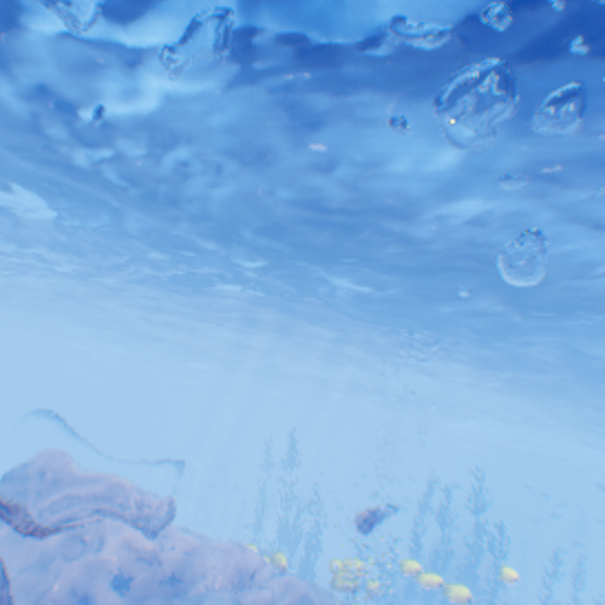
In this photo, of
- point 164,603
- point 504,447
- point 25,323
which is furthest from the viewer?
point 504,447

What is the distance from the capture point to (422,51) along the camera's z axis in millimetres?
10627

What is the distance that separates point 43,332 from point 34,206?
127 ft

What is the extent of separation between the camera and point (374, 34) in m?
10.4

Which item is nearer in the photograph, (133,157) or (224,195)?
(133,157)

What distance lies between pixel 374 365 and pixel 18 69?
95.5 ft

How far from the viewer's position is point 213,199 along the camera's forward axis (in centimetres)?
1855

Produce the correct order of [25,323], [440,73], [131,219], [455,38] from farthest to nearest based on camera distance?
[25,323] → [131,219] → [440,73] → [455,38]

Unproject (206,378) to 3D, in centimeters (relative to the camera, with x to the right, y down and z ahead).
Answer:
(-956, 722, 6785)

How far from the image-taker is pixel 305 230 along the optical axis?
19607mm

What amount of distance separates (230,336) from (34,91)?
26.8 meters

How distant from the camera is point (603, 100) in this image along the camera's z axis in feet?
36.4

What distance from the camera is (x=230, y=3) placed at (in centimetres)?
1021

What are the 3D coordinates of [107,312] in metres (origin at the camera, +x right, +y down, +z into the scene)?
(-11.67, 0.51, 40.76)

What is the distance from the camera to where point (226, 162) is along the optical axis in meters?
16.0

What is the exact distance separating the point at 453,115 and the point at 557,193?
3.46m

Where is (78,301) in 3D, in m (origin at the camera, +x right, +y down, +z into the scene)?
(-12.84, -0.13, 39.01)

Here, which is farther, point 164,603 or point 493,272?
point 493,272

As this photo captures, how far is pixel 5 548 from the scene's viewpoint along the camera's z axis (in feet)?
53.4

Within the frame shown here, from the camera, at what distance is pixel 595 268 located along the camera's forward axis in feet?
60.0

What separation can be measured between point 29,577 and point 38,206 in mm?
11751

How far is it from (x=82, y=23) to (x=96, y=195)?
9.12 m

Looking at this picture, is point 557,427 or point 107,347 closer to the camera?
point 557,427
